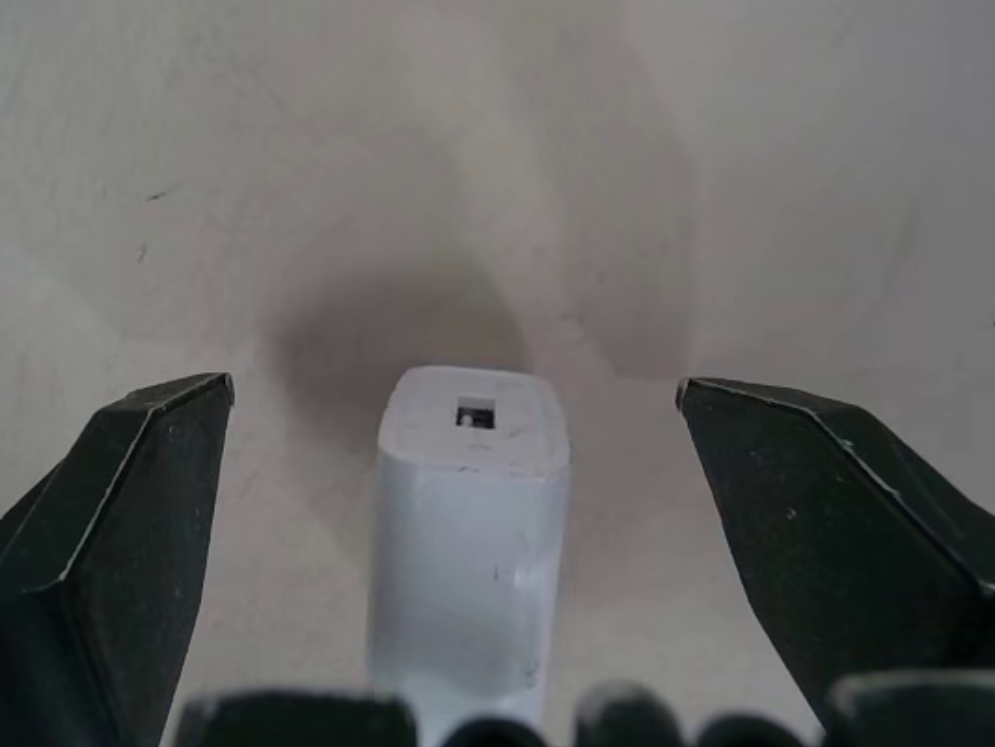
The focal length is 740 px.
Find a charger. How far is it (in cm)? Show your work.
Pixel: (468, 550)
Edges: (373, 555), (559, 565)
Size in pixels = sqrt((559 - 373)^2 + (565 - 555)^2) = 186 px
Actual size ≈ 2.3 cm
Distance = focal length * actual size / size in pixels = 740 * 2.3 / 186 = 9.2 cm
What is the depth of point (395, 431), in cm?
8.8
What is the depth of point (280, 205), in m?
0.111
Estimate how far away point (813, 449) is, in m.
0.076
